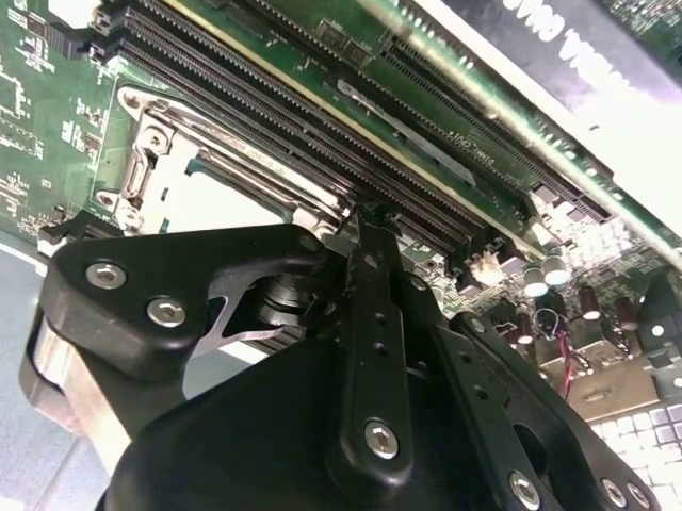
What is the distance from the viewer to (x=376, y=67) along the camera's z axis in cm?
12.2

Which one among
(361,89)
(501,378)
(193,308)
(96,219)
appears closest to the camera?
(193,308)

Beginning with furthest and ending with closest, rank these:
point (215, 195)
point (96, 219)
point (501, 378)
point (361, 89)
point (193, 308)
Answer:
point (96, 219) > point (215, 195) > point (361, 89) > point (501, 378) > point (193, 308)

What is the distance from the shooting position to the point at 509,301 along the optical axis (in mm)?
181

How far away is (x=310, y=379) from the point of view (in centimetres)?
7.6

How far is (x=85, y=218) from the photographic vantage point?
0.617 feet

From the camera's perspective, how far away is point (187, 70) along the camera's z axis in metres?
0.130

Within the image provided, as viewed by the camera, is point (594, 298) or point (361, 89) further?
point (594, 298)

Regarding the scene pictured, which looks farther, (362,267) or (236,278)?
(362,267)

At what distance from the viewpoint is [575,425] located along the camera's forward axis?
0.292 ft

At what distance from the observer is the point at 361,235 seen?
13.5 cm

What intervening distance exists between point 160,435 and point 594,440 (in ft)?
0.274

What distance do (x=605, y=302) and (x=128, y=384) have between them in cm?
17.7

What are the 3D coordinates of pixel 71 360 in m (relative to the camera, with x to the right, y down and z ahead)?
(-0.044, 0.017, 0.068)

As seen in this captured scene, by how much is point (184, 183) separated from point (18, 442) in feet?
0.424

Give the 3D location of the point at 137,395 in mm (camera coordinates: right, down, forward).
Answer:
(-32, 22, 66)

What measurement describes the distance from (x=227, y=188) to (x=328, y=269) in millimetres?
61

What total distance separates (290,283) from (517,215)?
0.071 metres

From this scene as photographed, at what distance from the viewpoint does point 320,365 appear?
0.261 ft

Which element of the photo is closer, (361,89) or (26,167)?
(361,89)

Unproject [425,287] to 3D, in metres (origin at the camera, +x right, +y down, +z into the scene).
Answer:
(0.025, 0.010, 0.123)

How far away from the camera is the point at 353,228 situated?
149mm
